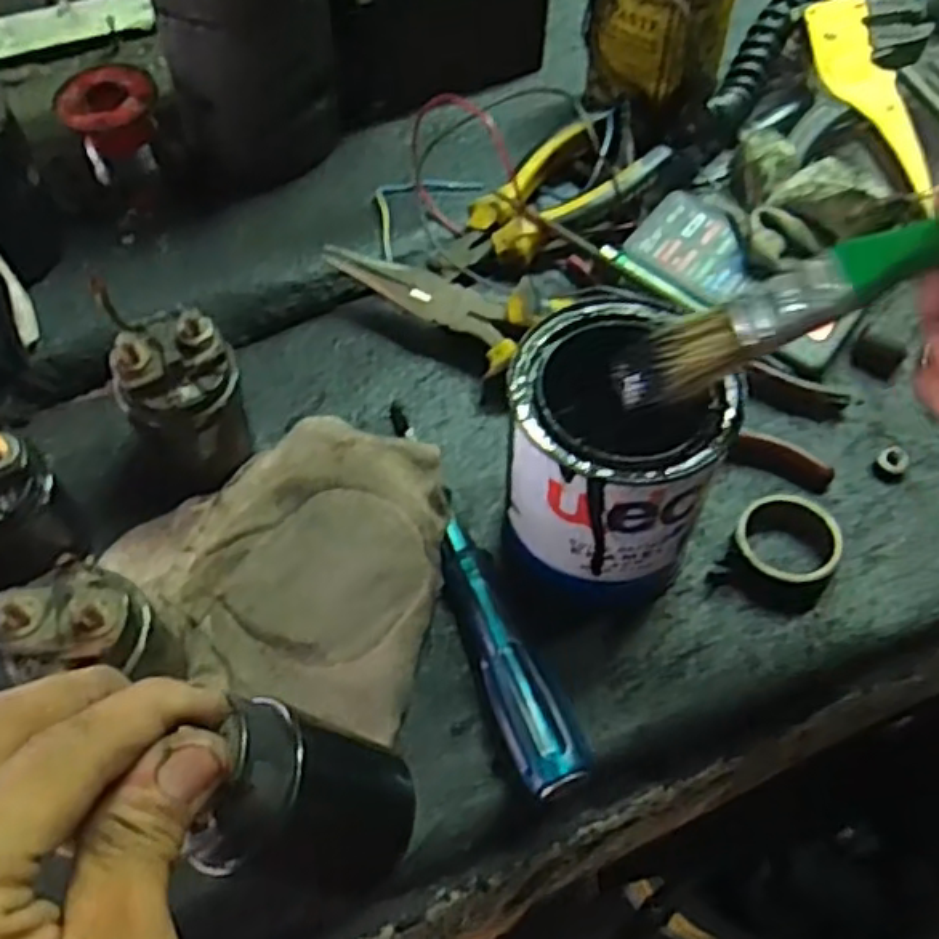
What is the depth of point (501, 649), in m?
0.34
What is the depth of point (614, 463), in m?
0.32
